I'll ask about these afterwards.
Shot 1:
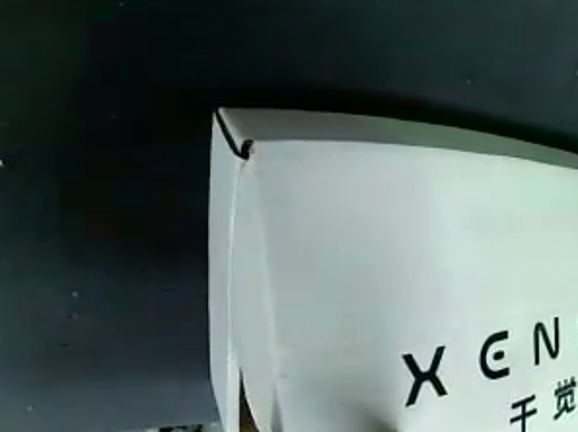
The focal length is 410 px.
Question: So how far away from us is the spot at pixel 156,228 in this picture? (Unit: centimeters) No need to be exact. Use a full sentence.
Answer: Along the camera's viewing axis, the spot at pixel 156,228 is 15 cm out.

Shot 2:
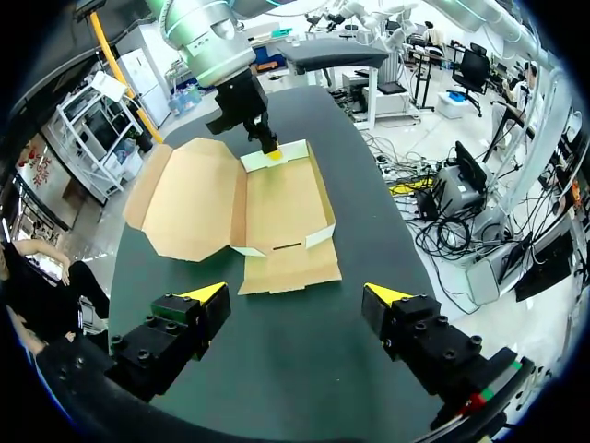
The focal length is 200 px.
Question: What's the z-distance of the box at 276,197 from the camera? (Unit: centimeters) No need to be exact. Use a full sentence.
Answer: By my estimate, the box at 276,197 is 35 cm from the camera.

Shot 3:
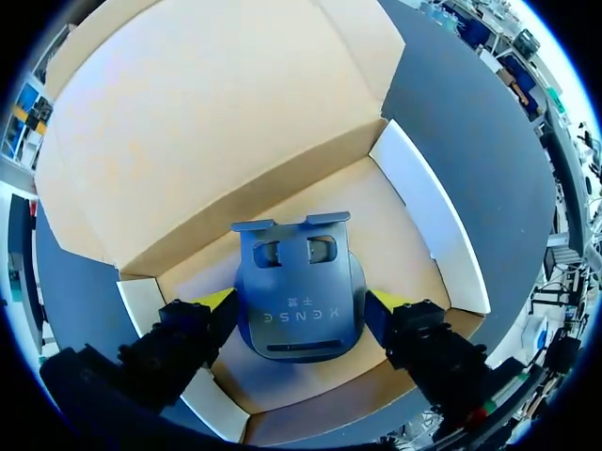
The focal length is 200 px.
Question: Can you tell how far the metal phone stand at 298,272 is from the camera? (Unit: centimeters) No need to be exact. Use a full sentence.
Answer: The distance between the camera and the metal phone stand at 298,272 comes out to 10 cm.

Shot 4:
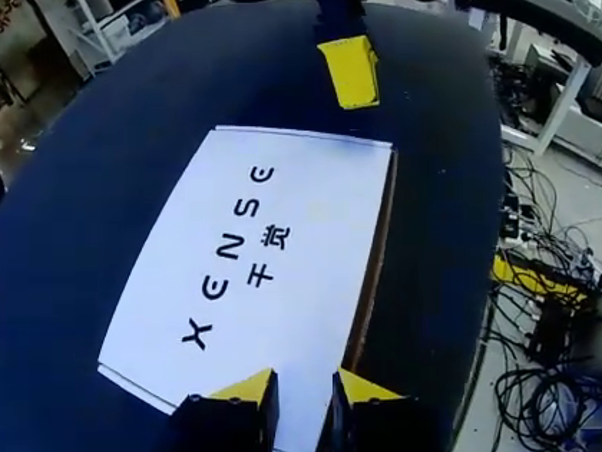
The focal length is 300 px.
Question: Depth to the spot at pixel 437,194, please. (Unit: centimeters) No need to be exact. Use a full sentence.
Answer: From where the picture was taken, the spot at pixel 437,194 is about 21 cm away.

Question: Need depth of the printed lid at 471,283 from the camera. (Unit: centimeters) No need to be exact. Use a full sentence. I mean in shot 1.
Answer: The photo places the printed lid at 471,283 at a depth of 10 cm.

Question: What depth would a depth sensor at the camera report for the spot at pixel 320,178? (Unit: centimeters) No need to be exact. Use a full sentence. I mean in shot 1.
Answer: The spot at pixel 320,178 has a depth from the camera of 9 cm.

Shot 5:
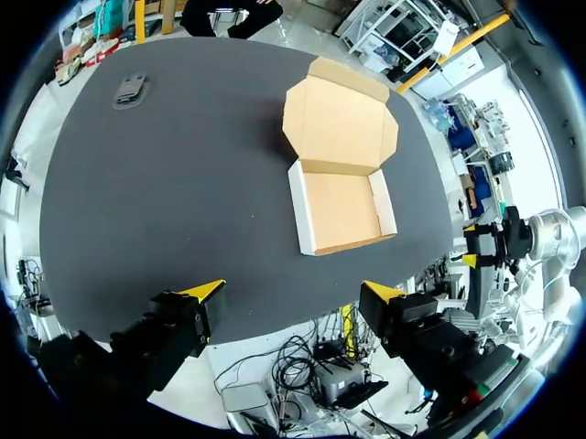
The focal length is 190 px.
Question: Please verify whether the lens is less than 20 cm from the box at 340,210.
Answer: No.

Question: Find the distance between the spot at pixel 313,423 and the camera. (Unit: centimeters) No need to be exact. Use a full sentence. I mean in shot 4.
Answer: In camera coordinates, the spot at pixel 313,423 has a depth of 12 cm.

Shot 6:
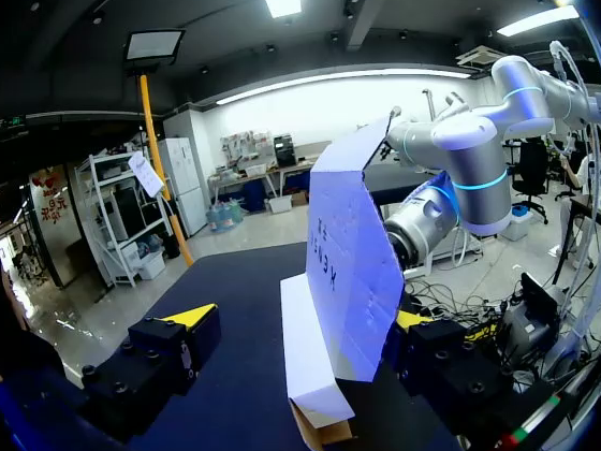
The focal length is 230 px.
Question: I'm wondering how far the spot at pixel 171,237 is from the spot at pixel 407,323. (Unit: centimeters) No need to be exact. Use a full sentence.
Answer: The distance separating the spot at pixel 407,323 and the spot at pixel 171,237 is roughly 375 cm.

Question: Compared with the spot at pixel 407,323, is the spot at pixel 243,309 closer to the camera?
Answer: No.

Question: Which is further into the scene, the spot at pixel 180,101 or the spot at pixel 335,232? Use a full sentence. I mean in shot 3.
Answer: For the spot at pixel 180,101 versus the spot at pixel 335,232, the deeper object is the spot at pixel 335,232.

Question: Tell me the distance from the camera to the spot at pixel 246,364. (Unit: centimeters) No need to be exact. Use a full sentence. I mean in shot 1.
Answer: In camera coordinates, the spot at pixel 246,364 has a depth of 11 cm.

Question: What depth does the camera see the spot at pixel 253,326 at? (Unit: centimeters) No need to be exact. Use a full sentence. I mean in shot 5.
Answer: The spot at pixel 253,326 sits 25 cm from the camera.

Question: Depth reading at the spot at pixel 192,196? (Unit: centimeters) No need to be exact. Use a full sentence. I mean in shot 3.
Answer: Along the camera's viewing axis, the spot at pixel 192,196 is 8 cm out.

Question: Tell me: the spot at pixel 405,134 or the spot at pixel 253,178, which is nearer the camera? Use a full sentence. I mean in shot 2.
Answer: Out of the spot at pixel 405,134 and the spot at pixel 253,178, closest to the camera is the spot at pixel 253,178.

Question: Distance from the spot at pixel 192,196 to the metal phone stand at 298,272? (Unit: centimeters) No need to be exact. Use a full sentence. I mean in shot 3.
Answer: The metal phone stand at 298,272 and the spot at pixel 192,196 sit about 6 cm from each other.

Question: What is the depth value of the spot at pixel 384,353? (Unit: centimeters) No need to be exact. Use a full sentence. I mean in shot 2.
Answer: The spot at pixel 384,353 has a depth from the camera of 19 cm.

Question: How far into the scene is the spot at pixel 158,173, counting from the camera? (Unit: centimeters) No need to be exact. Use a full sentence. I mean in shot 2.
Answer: The camera is separated from the spot at pixel 158,173 by 27 cm.

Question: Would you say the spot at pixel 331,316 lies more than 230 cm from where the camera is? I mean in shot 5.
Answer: No.

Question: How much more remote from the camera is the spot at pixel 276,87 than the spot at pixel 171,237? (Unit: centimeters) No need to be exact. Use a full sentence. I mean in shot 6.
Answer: The spot at pixel 276,87 is more remote from the camera than the spot at pixel 171,237 by 108 cm.

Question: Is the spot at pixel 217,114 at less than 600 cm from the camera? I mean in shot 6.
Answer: Yes.

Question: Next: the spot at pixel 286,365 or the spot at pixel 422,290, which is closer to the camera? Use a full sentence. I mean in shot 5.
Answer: Weighing the spot at pixel 286,365 against the spot at pixel 422,290 for camera distance, the nearer is the spot at pixel 286,365.

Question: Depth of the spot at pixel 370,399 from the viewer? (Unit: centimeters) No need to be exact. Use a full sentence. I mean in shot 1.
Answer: The spot at pixel 370,399 lies at roughly 9 cm from the camera.

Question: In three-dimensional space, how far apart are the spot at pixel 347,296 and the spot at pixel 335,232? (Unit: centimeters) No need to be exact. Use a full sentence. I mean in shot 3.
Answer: As the crow flies, the spot at pixel 347,296 to the spot at pixel 335,232 is 3 cm.

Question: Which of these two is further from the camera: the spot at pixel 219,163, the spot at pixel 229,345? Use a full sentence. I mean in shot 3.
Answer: Of the spot at pixel 219,163 and the spot at pixel 229,345, the camera is farther from the spot at pixel 229,345.

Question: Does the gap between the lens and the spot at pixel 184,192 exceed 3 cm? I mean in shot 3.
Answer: Yes.

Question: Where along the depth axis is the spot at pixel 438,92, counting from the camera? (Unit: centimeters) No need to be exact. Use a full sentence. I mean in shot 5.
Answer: Looking through the camera, the spot at pixel 438,92 is about 271 cm away.

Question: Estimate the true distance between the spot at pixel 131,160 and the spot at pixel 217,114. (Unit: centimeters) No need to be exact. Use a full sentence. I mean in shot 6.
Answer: From the spot at pixel 131,160 to the spot at pixel 217,114 it is 456 cm.

